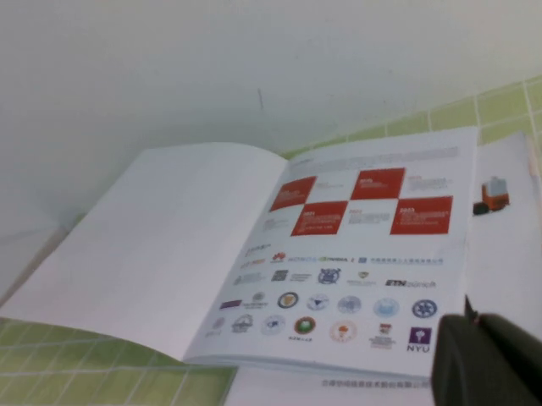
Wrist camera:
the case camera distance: No case visible
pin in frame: Nope
